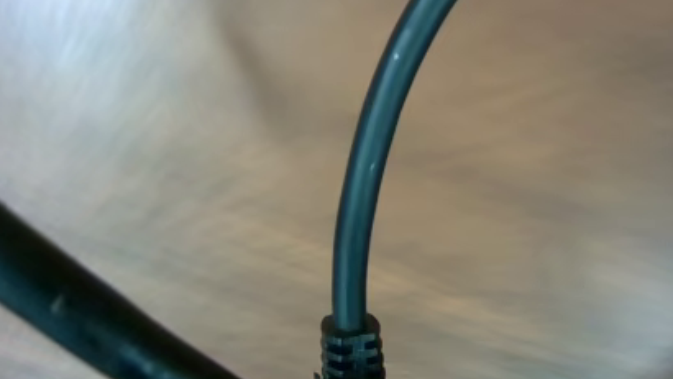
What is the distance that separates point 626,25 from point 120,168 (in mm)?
167

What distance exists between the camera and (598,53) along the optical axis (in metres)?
0.162

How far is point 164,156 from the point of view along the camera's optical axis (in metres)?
0.178

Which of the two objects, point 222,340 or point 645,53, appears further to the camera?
point 222,340

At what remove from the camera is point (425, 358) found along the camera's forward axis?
0.181m

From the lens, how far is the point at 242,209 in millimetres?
178

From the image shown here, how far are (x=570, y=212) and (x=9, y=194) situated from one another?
0.187 metres

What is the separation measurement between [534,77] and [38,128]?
6.32 inches

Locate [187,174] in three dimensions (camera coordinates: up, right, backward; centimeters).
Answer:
(0.5, -4.8, -17.8)

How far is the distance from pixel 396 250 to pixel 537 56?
0.076 meters

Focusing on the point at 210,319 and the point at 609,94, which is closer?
the point at 609,94

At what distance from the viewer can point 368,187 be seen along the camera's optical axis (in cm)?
8.0

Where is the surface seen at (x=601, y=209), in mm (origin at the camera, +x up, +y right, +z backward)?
(-6, 87, -168)

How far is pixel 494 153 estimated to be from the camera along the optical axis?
0.169 m

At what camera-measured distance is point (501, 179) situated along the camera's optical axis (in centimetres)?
17.0

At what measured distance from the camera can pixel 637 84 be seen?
162mm

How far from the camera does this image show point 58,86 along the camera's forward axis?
0.583 feet

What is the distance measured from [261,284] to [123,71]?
82mm

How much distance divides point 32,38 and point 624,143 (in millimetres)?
191

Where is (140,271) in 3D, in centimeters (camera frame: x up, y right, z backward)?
(-2.8, -6.7, -18.4)
